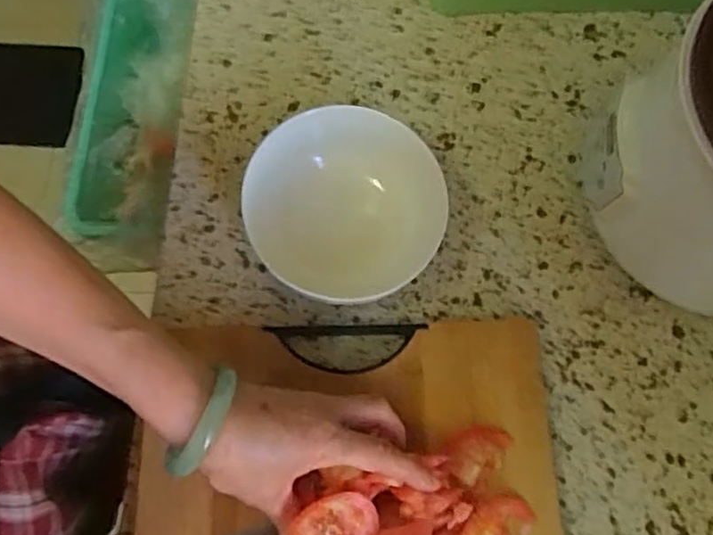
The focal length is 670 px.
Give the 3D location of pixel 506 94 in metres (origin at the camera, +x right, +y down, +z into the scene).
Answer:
(0.137, -0.158, 0.594)

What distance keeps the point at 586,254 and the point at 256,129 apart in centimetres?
30.2

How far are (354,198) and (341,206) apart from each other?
1.2 cm

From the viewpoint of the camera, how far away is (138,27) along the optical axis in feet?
2.219

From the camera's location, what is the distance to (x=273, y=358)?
1.667 ft

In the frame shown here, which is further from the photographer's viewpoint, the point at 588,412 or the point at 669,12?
the point at 669,12

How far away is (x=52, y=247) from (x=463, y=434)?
0.303m

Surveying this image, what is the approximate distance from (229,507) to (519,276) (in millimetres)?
280

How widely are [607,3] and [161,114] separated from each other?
1.461ft

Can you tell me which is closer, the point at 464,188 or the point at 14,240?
the point at 14,240

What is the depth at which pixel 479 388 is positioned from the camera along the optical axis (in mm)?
505

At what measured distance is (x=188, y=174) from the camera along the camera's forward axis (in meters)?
0.565

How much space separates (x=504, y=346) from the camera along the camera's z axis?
20.22 inches

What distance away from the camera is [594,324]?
0.546 m

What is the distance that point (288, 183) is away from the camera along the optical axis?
0.534 meters

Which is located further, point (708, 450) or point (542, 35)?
point (542, 35)

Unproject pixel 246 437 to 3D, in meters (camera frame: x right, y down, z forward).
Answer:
(-0.062, 0.094, 0.392)

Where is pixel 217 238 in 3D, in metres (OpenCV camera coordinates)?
(-0.114, -0.026, 0.552)

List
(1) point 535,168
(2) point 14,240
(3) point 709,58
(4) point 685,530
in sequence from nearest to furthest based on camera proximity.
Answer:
(2) point 14,240
(3) point 709,58
(4) point 685,530
(1) point 535,168

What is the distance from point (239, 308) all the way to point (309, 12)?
0.286m

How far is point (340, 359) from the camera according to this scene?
0.529 meters

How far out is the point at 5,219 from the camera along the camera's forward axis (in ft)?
1.140

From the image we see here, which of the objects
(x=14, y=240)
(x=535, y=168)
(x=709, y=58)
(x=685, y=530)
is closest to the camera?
(x=14, y=240)
